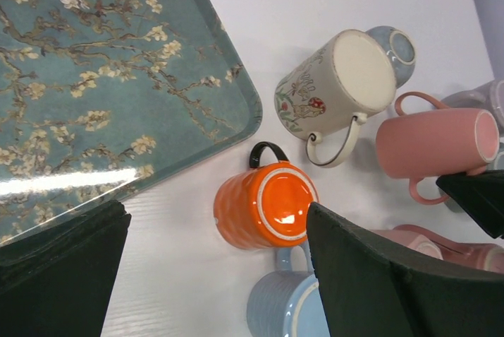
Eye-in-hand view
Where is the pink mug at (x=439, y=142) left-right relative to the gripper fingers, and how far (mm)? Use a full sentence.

The side offset from the fingertips to the pink mug at (x=439, y=142) works out to 236 mm to the right.

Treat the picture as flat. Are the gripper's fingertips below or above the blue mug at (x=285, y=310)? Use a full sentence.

The gripper's fingertips appear above the blue mug at (x=285, y=310) in the picture.

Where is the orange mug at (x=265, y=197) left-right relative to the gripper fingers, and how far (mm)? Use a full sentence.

The side offset from the fingertips to the orange mug at (x=265, y=197) works out to 42 mm to the right.

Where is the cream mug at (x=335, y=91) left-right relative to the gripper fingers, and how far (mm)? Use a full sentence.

The side offset from the fingertips to the cream mug at (x=335, y=91) works out to 122 mm to the right.

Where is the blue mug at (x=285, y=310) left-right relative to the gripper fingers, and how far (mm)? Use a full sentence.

The side offset from the fingertips to the blue mug at (x=285, y=310) works out to 60 mm to the right.

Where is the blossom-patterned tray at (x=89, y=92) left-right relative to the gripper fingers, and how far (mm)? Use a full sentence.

The side offset from the fingertips to the blossom-patterned tray at (x=89, y=92) works out to 138 mm to the left.

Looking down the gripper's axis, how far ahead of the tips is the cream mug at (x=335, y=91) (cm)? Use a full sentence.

For the fingertips to be even with the cream mug at (x=335, y=91), the arm must advance 19.5 cm.

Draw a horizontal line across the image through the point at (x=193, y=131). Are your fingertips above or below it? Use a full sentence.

In the image, the fingertips are below the point at (x=193, y=131).

